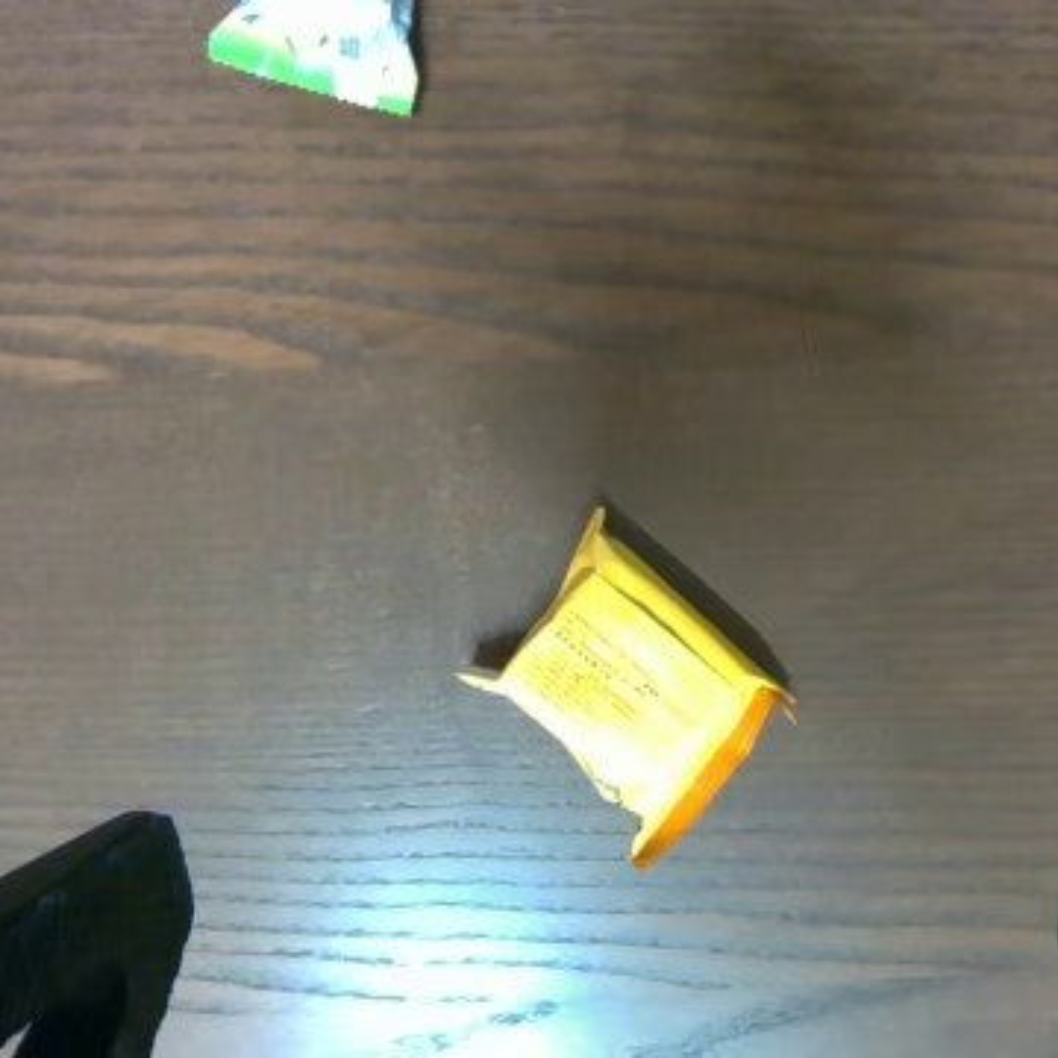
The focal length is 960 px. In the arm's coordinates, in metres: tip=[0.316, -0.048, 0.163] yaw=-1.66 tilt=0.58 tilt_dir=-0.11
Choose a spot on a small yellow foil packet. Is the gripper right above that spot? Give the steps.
Small yellow foil packet: at (627, 674)
Going straight down, the gripper lands at: (607, 734)
Offset right in the picture ≈ 0.005 m
Offset up in the picture ≈ 0.015 m
Picture right, in the arm's axes = (cos(yaw), sin(yaw)) = (cos(-1.66), sin(-1.66)) = (-0.089, -0.996)
Picture up, in the arm's axes = (-sin(yaw), cos(yaw)) = (0.996, -0.089)
Move = offset right × picture right + offset up × picture up = 0.005 × (-0.089, -0.996) + 0.015 × (0.996, -0.089) = (0.014, -0.006) m
Goal = tip + move = (0.316, -0.048) + (0.014, -0.006) = (0.330, -0.054) m
Length of the move = √(0.014² + (-0.006)²) = 0.015 m
Lined up (within 0.02 m)? 0.015 < 0.02, so yes
